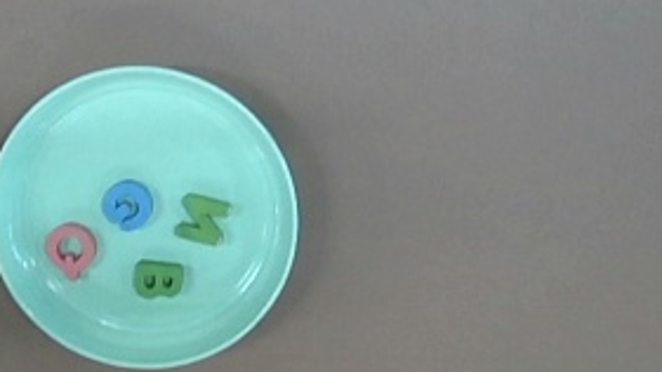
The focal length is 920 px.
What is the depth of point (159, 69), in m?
0.558
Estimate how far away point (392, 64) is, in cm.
58.1
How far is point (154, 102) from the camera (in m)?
0.584
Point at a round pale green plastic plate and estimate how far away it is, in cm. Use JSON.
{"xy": [159, 128], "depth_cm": 58.9}
